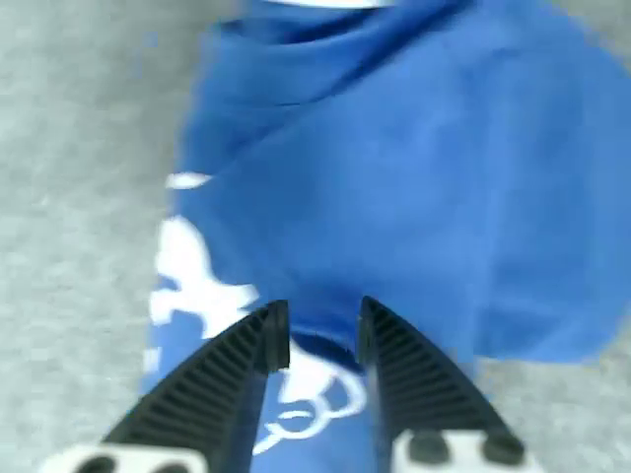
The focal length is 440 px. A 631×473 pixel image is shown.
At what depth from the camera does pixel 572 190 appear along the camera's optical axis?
0.170m

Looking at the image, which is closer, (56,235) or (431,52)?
(431,52)

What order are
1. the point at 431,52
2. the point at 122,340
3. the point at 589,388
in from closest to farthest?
the point at 431,52 → the point at 589,388 → the point at 122,340

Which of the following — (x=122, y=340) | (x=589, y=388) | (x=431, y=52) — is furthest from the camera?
(x=122, y=340)

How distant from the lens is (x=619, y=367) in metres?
0.183

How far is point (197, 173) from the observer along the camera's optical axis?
0.586 feet

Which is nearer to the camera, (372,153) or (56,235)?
(372,153)

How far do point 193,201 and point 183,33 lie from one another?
0.066m

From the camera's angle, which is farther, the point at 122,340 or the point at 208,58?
the point at 122,340

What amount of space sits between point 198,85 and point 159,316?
0.315 ft

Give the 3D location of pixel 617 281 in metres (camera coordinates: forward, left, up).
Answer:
(0.175, -0.119, -0.017)

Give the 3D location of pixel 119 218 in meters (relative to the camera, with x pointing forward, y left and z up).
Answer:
(0.194, 0.085, 0.008)

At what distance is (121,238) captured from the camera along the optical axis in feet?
0.644

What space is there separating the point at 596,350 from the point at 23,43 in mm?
267

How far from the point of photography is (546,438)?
0.635 ft

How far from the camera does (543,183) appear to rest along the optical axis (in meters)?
0.171

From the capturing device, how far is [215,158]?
178mm

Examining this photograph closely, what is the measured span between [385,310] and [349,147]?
0.076 meters

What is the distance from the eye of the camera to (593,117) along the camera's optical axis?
16.4 centimetres

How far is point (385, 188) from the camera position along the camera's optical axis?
0.178 m

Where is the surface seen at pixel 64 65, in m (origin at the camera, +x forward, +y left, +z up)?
(0.183, 0.102, 0.071)
